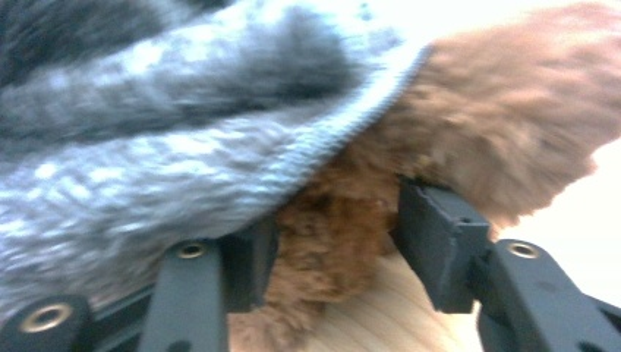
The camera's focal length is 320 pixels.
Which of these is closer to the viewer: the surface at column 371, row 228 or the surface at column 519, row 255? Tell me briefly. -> Looks like the surface at column 519, row 255.
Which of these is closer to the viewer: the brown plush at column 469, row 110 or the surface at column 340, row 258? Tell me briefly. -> Looks like the brown plush at column 469, row 110.
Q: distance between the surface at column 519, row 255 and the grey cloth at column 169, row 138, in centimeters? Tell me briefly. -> About 8.6 cm apart.
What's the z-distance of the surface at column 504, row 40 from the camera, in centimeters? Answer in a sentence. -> The camera is 7.4 cm from the surface at column 504, row 40.
